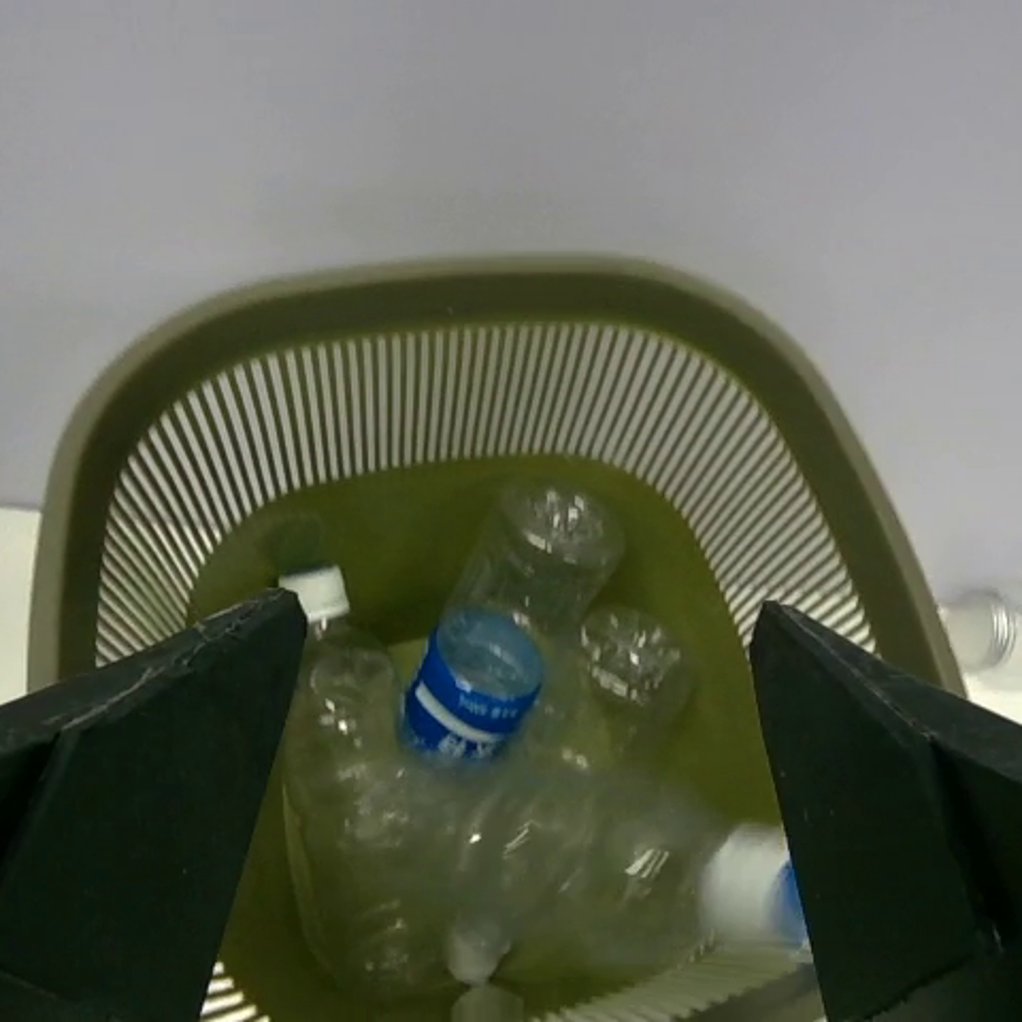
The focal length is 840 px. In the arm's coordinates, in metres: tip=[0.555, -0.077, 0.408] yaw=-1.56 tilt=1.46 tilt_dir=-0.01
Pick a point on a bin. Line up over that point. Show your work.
Bin: at (435, 384)
Going straight down, the gripper lands at: (433, 880)
Offset right in the picture ≈ -0.022 m
Offset up in the picture ≈ 0.152 m
Picture right, in the arm's axes = (cos(yaw), sin(yaw)) = (cos(-1.56), sin(-1.56)) = (0.011, -1.000)
Picture up, in the arm's axes = (-sin(yaw), cos(yaw)) = (1.000, 0.011)
Move = offset right · picture right + offset up · picture up = -0.022 · (0.011, -1.000) + 0.152 · (1.000, 0.011) = (0.152, 0.024) m
Target = tip + move = (0.555, -0.077) + (0.152, 0.024) = (0.707, -0.053) m
Length of the move = √(0.152² + 0.024²) = 0.154 m
Lined up to begin with (within 0.02 m)? 0.154 ≥ 0.02, so no
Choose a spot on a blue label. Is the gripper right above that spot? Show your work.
Blue label: at (469, 682)
Going straight down, the gripper lands at: (433, 880)
Offset right in the picture ≈ 0.008 m
Offset up in the picture ≈ 0.085 m
Picture right, in the arm's axes = (cos(yaw), sin(yaw)) = (cos(-1.56), sin(-1.56)) = (0.011, -1.000)
Picture up, in the arm's axes = (-sin(yaw), cos(yaw)) = (1.000, 0.011)
Move = offset right · picture right + offset up · picture up = 0.008 · (0.011, -1.000) + 0.085 · (1.000, 0.011) = (0.085, -0.007) m
Target = tip + move = (0.555, -0.077) + (0.085, -0.007) = (0.640, -0.084) m
Length of the move = √(0.085² + (-0.007)²) = 0.085 m
Lined up (within 0.02 m)? 0.085 ≥ 0.02, so no
